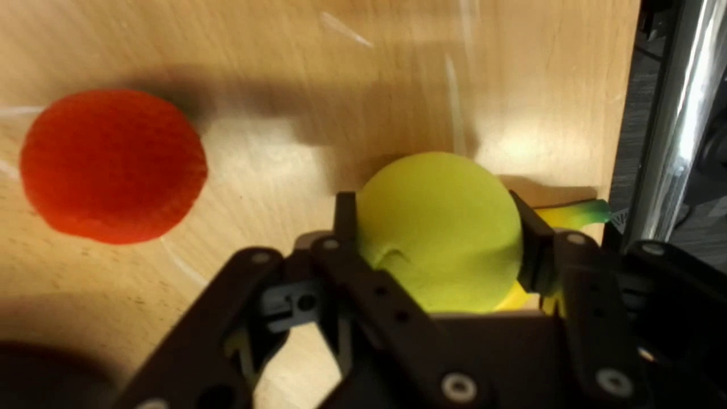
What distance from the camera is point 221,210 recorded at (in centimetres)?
16.8

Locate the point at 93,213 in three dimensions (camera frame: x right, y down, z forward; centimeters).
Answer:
(-7.0, 0.2, 10.7)

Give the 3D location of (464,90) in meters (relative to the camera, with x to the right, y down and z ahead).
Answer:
(0.035, -0.042, 0.148)

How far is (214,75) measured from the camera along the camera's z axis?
5.19 inches

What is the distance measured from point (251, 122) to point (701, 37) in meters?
0.193

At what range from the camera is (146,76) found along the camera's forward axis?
0.129 m

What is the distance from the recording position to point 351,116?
148 mm

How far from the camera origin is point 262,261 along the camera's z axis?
11.1 centimetres

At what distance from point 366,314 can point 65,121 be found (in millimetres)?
89

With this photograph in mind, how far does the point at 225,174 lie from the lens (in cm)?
15.7

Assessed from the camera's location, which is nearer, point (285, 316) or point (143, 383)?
point (143, 383)

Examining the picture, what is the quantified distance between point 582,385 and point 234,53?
0.404ft

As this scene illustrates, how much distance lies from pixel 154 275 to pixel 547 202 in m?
0.181

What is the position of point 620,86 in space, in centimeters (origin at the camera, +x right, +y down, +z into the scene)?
(9.7, -4.5, 15.8)

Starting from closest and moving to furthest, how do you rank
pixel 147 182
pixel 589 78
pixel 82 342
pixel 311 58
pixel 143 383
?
pixel 143 383 < pixel 147 182 < pixel 311 58 < pixel 589 78 < pixel 82 342

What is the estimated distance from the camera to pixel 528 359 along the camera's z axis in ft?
0.264

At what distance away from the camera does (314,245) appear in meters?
0.119

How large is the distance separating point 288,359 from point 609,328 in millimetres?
208

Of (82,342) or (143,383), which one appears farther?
(82,342)

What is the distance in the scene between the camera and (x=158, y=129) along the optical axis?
0.359ft

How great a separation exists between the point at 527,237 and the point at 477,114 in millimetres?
51

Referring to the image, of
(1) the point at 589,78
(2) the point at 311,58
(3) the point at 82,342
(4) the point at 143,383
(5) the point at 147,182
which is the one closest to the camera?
(4) the point at 143,383

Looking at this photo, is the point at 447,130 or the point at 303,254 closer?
the point at 303,254
